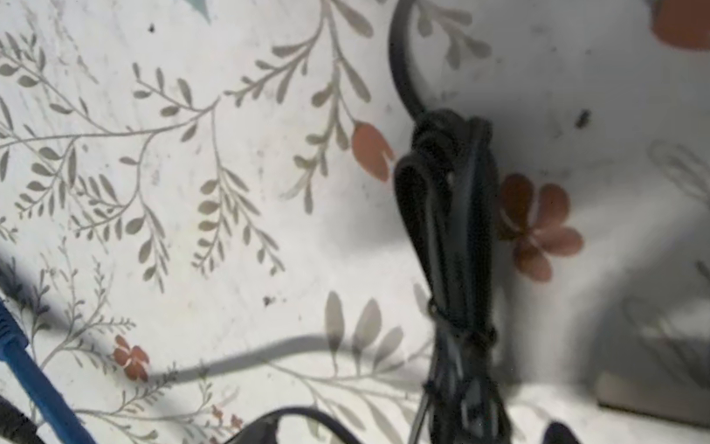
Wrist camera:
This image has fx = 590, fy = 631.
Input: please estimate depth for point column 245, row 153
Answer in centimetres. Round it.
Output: The depth is 13 centimetres.
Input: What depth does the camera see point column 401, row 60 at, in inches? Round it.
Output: Roughly 4 inches.
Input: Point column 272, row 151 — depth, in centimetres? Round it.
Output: 12 centimetres from the camera.
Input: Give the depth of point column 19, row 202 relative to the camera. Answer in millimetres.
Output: I'd say 182 millimetres.
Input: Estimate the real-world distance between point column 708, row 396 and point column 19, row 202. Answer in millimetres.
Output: ~179 millimetres
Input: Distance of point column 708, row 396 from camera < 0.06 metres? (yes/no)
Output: No
